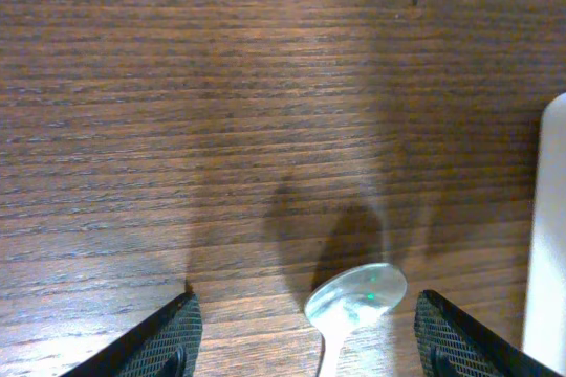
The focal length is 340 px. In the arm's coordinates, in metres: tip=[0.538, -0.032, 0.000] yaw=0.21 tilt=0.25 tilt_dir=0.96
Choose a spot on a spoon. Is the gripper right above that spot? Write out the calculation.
Spoon: pixel (362, 293)
Where the gripper would land: (302, 293)
Gap right in the image ≈ 0.018 m
Gap up in the image ≈ 0.000 m
Image right, in the arm's axes = (cos(yaw), sin(yaw)) = (cos(0.21), sin(0.21)) = (0.978, 0.208)
Image up, in the arm's axes = (-sin(yaw), cos(yaw)) = (-0.208, 0.978)
Move = gap right · image right + gap up · image up = 0.018 · (0.978, 0.208) + 0.000 · (-0.208, 0.978) = (0.018, 0.004) m
Goal = tip + move = (0.538, -0.032) + (0.018, 0.004) = (0.556, -0.028) m
Length of the move = √(0.018² + 0.004²) = 0.018 m
Lined up (within 0.02 m)? 0.018 < 0.02, so yes
